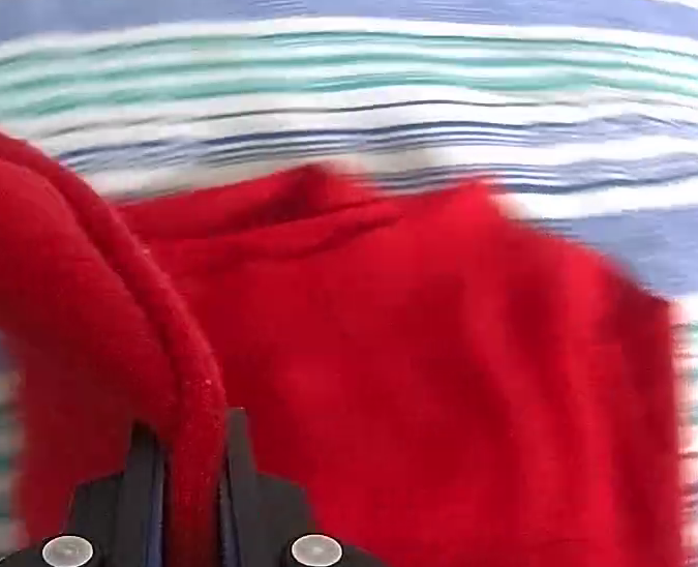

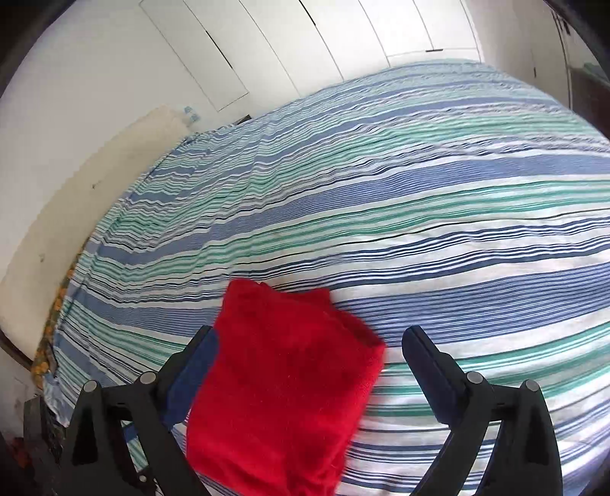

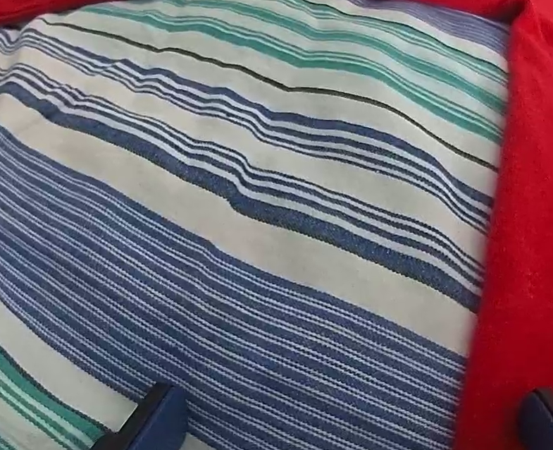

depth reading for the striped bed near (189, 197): 13.1 centimetres
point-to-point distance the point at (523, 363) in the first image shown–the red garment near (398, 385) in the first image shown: 5.5 centimetres
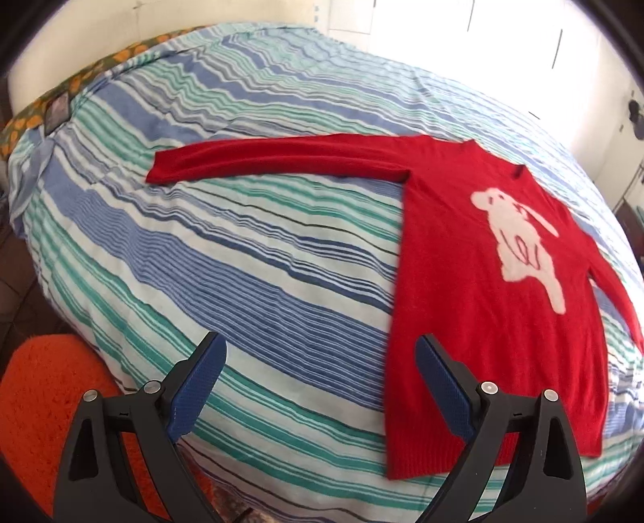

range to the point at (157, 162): 25.4 centimetres
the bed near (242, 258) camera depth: 18.2 centimetres
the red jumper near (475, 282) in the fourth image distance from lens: 18.4 centimetres
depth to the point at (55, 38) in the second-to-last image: 18.3 centimetres
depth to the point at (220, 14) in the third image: 18.6 centimetres
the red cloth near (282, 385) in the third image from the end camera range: 19.6 centimetres
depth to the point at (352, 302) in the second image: 23.3 centimetres
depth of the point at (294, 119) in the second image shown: 79.3 centimetres
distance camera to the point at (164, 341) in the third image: 10.9 centimetres
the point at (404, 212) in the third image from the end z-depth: 27.2 centimetres
